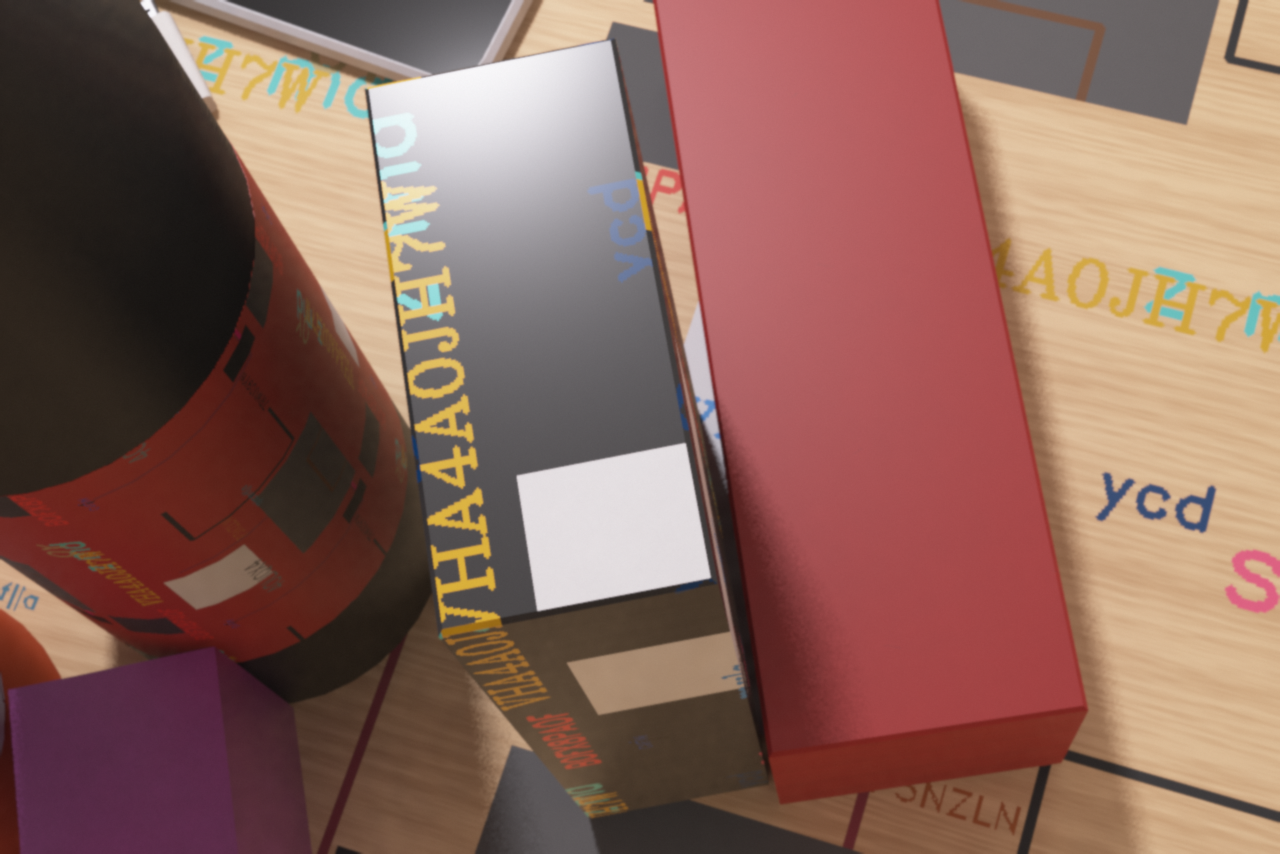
Between the box near (x=561, y=429) and the spot at (x=355, y=827), what's closest to the camera? Answer: The box near (x=561, y=429).
The spot at (x=299, y=296) nearer to the lens than the block near (x=865, y=398)? Answer: Yes.
From the camera, how far is the spot at (x=902, y=320)? Report lengths in inches. Answer: 16 inches.
Which of the spot at (x=503, y=654) and the spot at (x=277, y=852) is at the greater distance from the camera? Answer: The spot at (x=277, y=852).
Could you estimate how far the spot at (x=393, y=572) is from the camera? Report lengths in inches. Answer: 16 inches.
Tell me the distance from the viewpoint to the spot at (x=55, y=670). Report lengths in inches. Answer: 18 inches.
